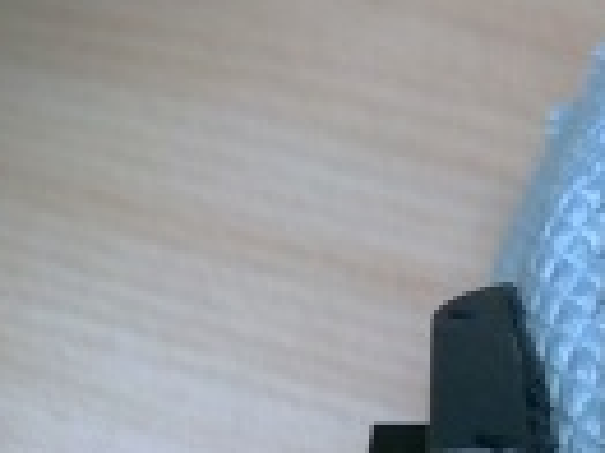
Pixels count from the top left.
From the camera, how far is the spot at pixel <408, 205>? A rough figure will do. 0.20 meters or so.
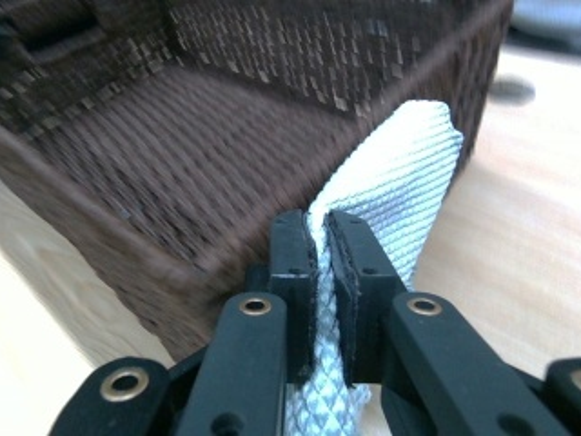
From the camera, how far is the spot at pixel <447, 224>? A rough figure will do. 0.27 meters or so.
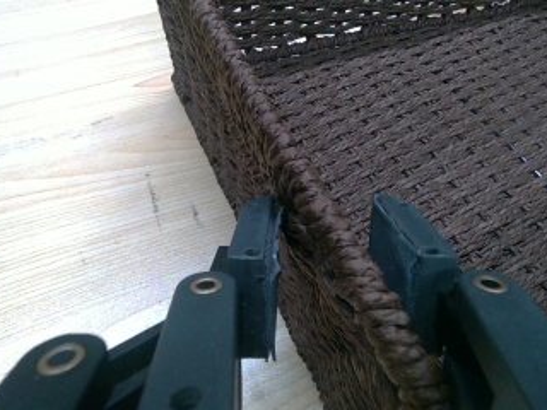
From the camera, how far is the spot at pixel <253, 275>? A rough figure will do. 0.08 meters or so.
